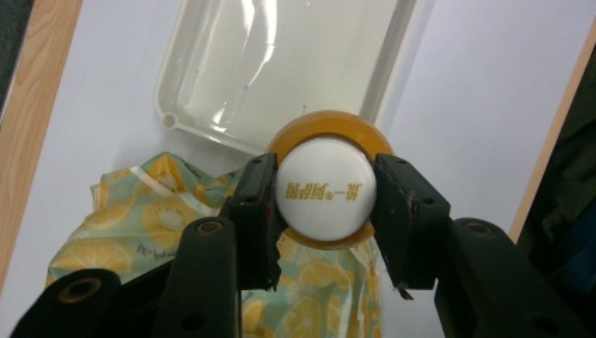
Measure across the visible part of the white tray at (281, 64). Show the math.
True size ≈ 22.0 cm
Edges: (160, 77), (388, 77)
Apparent size = 388 − 160 = 228 px
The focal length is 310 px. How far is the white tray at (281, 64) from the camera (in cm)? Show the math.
Distance = focal length × true size ÷ apparent size = 310 × 22.0 ÷ 228 = 29.9 cm
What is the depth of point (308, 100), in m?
0.306
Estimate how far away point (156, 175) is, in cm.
26.9
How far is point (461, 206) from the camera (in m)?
0.302
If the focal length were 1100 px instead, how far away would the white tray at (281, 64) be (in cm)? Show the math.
Distance = focal length × true size ÷ apparent size = 1100 × 22.0 ÷ 228 = 106.1 cm
